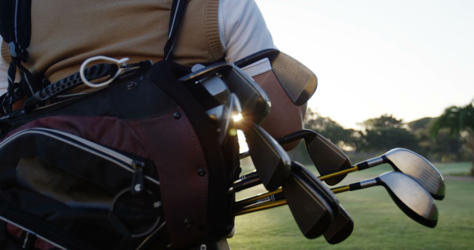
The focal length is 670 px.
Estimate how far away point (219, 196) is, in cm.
108.4
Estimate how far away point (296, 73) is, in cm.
121.3
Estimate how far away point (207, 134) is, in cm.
106.6
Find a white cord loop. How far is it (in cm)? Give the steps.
Pixel: (104, 58)
Opposite edges: (80, 76), (129, 59)
Apparent size = √((129 − 80)² + (76 − 59)²) = 52 px
True size ≈ 9.0 cm
Distance = focal length × true size / apparent size = 670 × 9.0 / 52 = 116.0 cm
